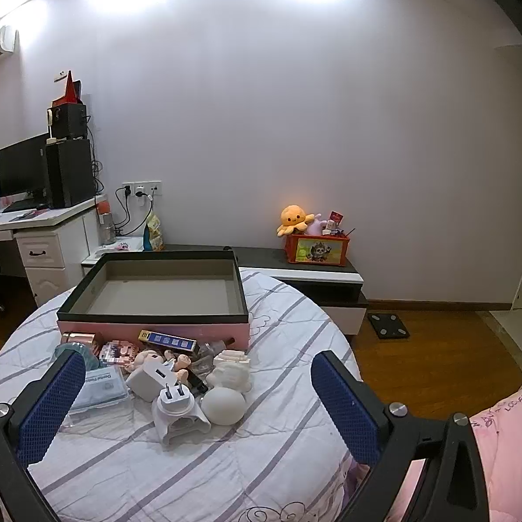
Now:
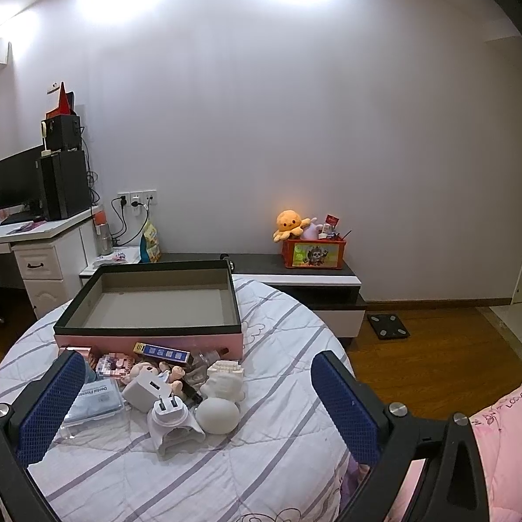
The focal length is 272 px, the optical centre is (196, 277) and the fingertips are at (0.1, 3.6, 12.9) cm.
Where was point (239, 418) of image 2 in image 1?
[245, 409]
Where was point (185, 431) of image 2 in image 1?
[191, 421]
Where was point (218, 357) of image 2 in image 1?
[224, 347]
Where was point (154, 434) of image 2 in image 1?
[158, 423]
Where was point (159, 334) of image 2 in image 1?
[164, 321]
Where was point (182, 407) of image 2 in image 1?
[188, 396]
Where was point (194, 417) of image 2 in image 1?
[199, 407]
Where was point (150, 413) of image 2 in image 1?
[155, 402]
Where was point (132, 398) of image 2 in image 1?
[136, 386]
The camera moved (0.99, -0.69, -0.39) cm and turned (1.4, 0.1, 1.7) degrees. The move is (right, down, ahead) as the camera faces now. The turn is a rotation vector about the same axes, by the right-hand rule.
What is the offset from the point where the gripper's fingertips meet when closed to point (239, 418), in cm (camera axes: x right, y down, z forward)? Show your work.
Match in image 1: (245, 409)
Lens distortion: too large to triangulate
Depth by eye ≈ 26.4 cm
Right of the camera ≈ 4.7 cm
Down from the camera ≈ 15.3 cm
From the fingertips = (right, down, depth) − fingertips = (4.7, 15.3, 26.4) − (0.1, 3.6, 12.9) = (4.6, 11.7, 13.5) cm
Is that point where the fingertips would close? no
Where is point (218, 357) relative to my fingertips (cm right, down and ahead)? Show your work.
Match in image 1: (224, 347)
Lens distortion: small
Without the rotation = (224, 347) rotated by (-1.4, -0.1, -1.7) degrees = (226, 353)
Shift in x = 226 − 218 = 8 px, too small to triangulate
Depth by eye ≈ 35.1 cm
Right of the camera ≈ 3.0 cm
Down from the camera ≈ 10.7 cm
From the fingertips = (right, down, depth) − fingertips = (3.0, 10.7, 35.1) − (0.1, 3.6, 12.9) = (2.9, 7.1, 22.2) cm
Is that point where the fingertips would close? no
